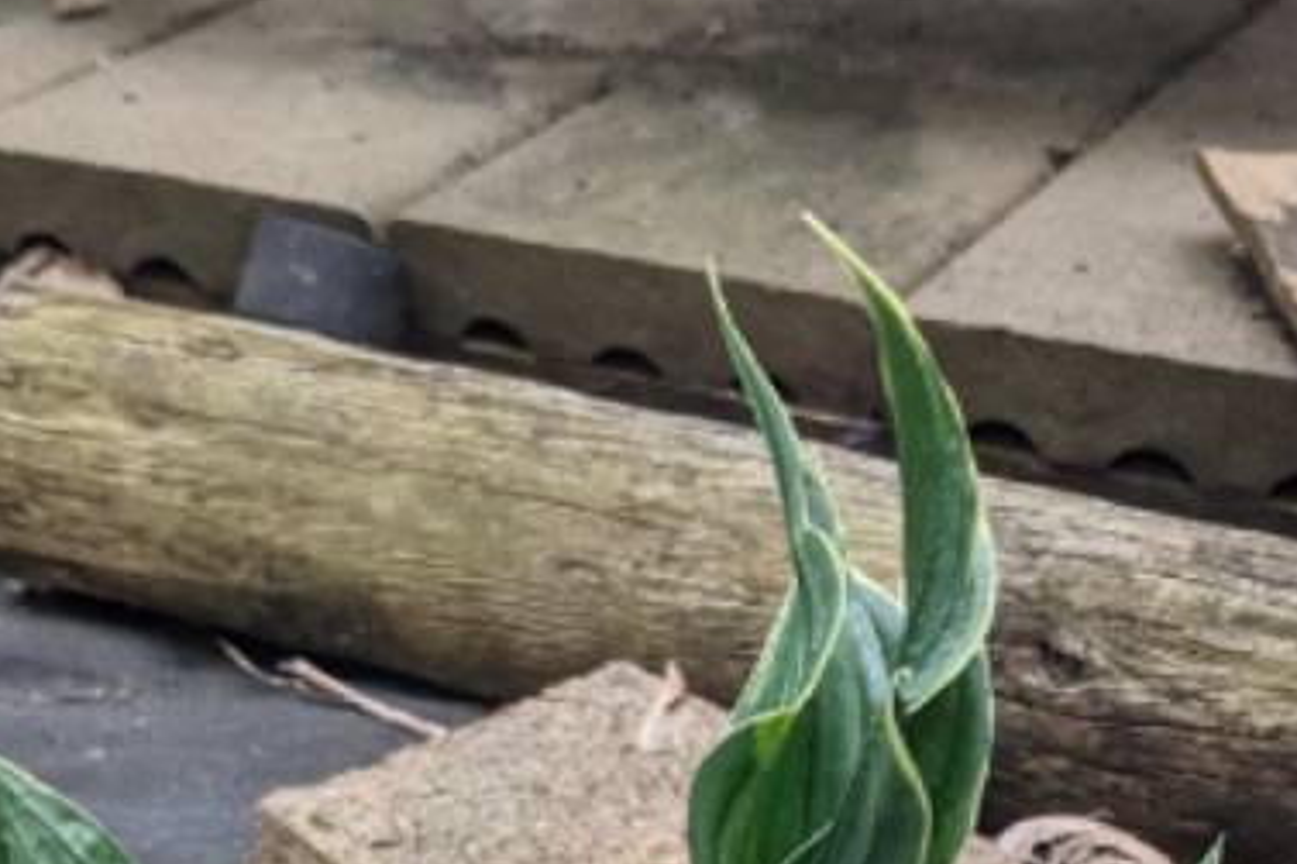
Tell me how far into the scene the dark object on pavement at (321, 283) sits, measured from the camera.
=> The camera's distance to the dark object on pavement at (321, 283) comes out to 1.50 m.
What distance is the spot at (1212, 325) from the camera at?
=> Measured from the camera, the spot at (1212, 325) is 1.44 m away.
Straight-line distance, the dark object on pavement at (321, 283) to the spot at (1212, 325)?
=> In the real scene, the dark object on pavement at (321, 283) and the spot at (1212, 325) are separated by 0.30 m, point to point.
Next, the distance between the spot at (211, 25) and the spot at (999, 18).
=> The direct distance between the spot at (211, 25) and the spot at (999, 18) works out to 0.30 m.
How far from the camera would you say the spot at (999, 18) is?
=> Looking through the camera, the spot at (999, 18) is about 1.76 m away.
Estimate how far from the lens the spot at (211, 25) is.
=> From the viewpoint of this photo, the spot at (211, 25) is 1.73 m away.
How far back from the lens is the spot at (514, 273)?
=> The camera sees the spot at (514, 273) at a depth of 1.52 m.
